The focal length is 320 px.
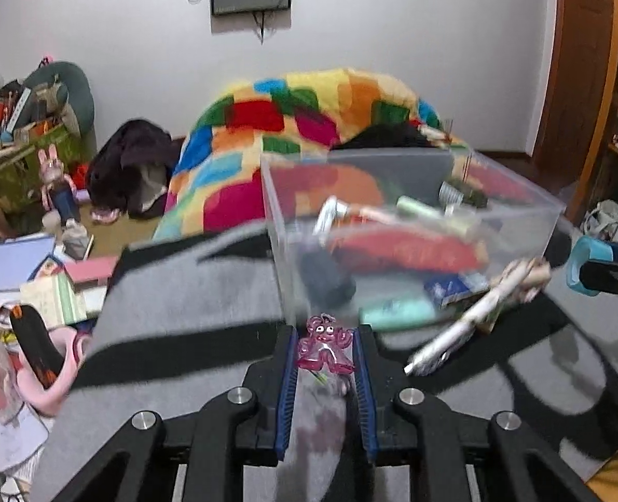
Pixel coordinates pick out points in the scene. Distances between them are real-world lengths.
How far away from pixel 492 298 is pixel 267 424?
0.184m

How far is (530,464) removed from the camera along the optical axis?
45 mm

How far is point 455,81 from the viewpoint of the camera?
171.0 centimetres

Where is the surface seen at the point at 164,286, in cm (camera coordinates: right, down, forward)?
(-12.5, 3.0, 25.3)

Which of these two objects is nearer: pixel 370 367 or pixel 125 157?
pixel 370 367

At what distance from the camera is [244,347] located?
204 millimetres

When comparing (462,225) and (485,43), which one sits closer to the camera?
(462,225)

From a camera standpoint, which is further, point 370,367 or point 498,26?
point 498,26

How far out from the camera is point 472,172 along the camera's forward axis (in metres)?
0.348

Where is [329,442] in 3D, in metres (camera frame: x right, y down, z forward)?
(0.009, 0.101, 0.146)

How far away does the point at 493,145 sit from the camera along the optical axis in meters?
2.071

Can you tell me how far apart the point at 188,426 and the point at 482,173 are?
0.379 m

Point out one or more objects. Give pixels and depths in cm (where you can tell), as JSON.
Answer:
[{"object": "pink charm", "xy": [325, 350], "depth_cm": 12.2}, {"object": "clear bin", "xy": [410, 232]}]

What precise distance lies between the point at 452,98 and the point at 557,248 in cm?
191.9

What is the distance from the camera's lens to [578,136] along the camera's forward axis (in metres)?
1.482

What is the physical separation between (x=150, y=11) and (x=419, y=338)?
73.20 inches

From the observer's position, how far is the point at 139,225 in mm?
827

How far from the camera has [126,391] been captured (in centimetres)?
16.7
